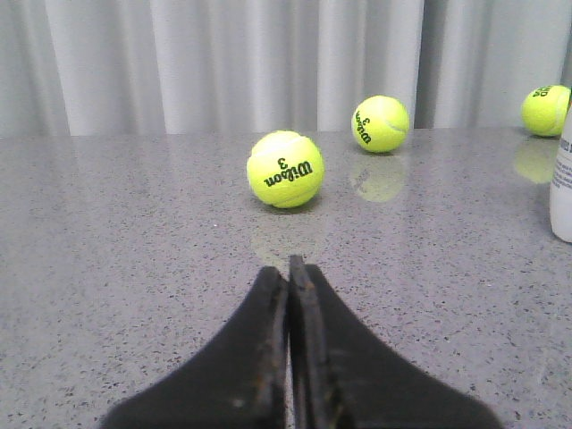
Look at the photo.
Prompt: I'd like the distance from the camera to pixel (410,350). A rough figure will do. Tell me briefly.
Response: Around 224 millimetres.

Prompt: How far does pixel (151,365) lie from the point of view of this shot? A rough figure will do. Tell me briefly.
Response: The camera is 221 millimetres from pixel (151,365).

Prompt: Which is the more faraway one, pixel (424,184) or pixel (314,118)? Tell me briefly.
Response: Pixel (314,118) lies farther out.

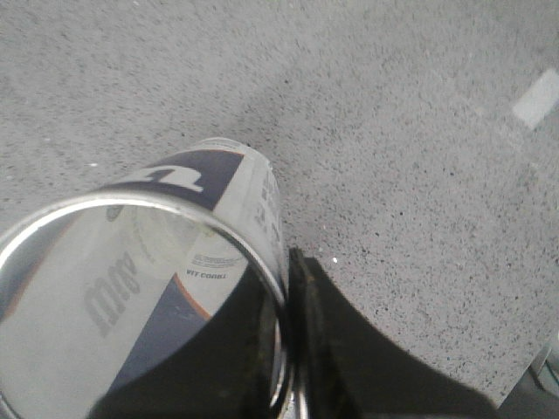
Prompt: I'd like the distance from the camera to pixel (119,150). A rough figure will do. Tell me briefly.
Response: Around 332 millimetres.

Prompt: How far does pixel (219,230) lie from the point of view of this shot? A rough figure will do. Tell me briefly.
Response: The camera is 101 millimetres from pixel (219,230).

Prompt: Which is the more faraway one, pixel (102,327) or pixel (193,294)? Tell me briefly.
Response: Pixel (193,294) lies farther out.

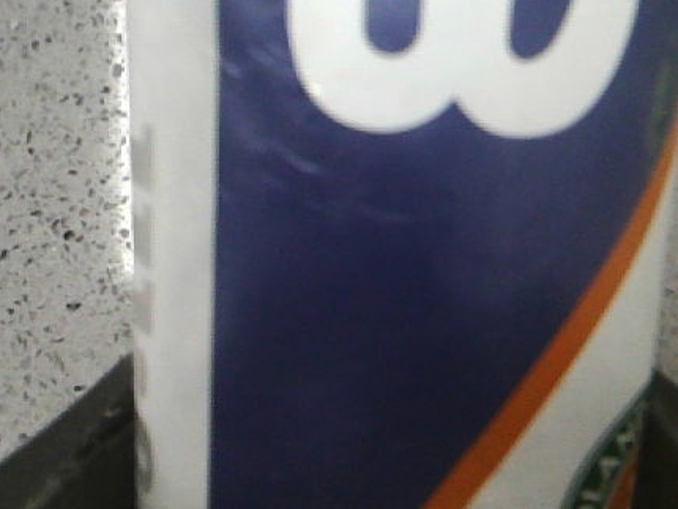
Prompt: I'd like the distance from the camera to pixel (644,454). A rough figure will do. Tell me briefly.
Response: Around 88 millimetres.

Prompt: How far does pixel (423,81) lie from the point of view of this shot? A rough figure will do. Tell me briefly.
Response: The camera is 77 millimetres from pixel (423,81).

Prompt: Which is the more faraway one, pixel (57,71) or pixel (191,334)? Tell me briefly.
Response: Pixel (57,71) lies farther out.

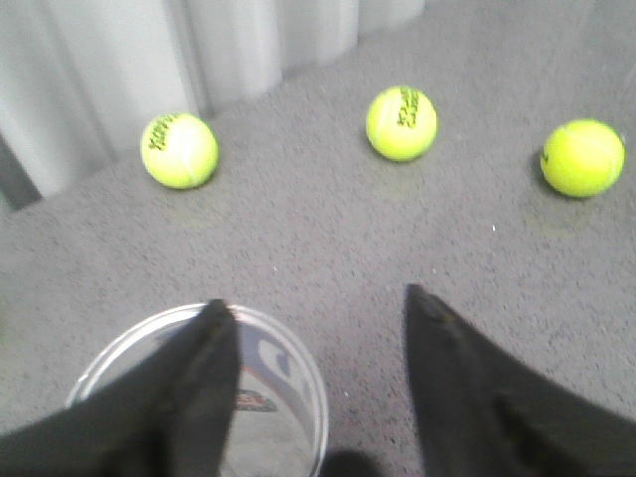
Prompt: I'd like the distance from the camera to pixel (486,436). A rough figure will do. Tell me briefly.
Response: Around 77 millimetres.

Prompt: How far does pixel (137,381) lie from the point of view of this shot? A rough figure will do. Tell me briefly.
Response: The camera is 80 millimetres from pixel (137,381).

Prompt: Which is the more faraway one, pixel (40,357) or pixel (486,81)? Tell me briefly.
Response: Pixel (486,81) lies farther out.

